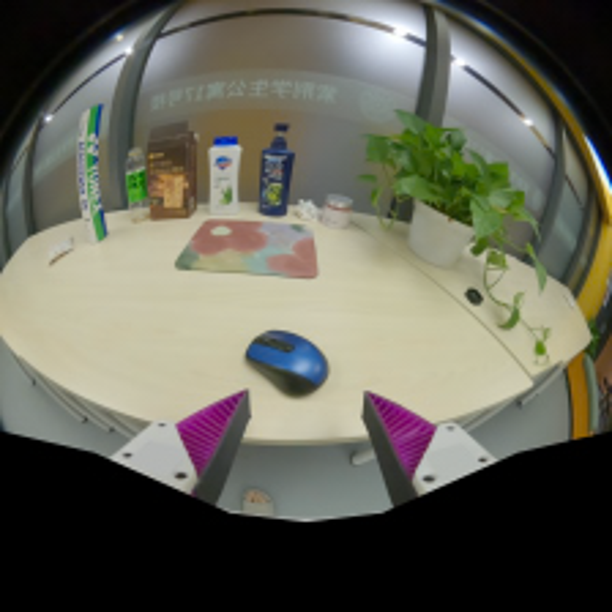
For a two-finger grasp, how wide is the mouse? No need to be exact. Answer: about 2 inches
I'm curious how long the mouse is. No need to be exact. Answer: about 3 inches
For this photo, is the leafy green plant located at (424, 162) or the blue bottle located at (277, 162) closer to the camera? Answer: the leafy green plant
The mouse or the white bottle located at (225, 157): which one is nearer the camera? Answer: the mouse
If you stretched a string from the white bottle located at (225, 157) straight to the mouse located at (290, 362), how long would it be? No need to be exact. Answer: about 19 inches
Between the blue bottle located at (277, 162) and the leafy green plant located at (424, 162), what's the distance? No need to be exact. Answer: about 13 inches
